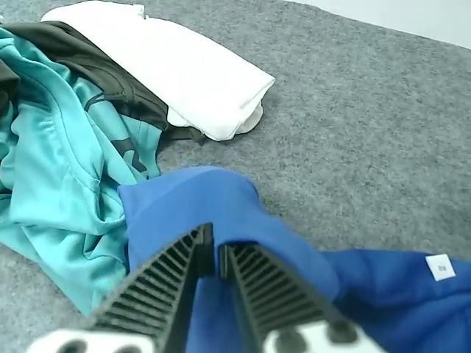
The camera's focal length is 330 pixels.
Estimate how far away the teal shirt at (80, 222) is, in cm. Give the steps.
Real span ≈ 17.4 cm
Opposite edges: (80, 78), (80, 309)
Apparent span = 309 − 78 = 231 px
Depth = focal length × real span / apparent span = 330 × 17.4 / 231 = 24.9 cm
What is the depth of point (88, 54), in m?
0.267
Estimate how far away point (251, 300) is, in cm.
9.2
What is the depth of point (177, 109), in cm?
26.6
